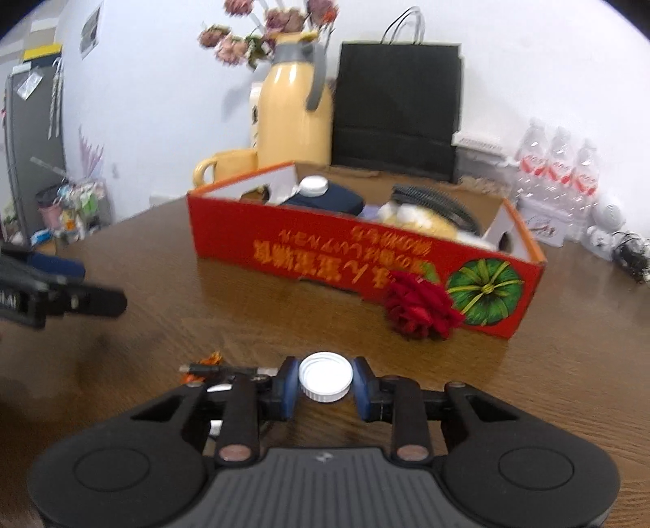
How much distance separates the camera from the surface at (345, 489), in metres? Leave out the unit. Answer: 0.046
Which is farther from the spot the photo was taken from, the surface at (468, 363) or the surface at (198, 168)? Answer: surface at (198, 168)
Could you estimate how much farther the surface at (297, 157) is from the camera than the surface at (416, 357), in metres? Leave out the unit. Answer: 0.288
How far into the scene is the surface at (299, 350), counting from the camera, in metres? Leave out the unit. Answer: 0.200
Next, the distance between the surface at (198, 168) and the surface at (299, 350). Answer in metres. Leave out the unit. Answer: 0.457
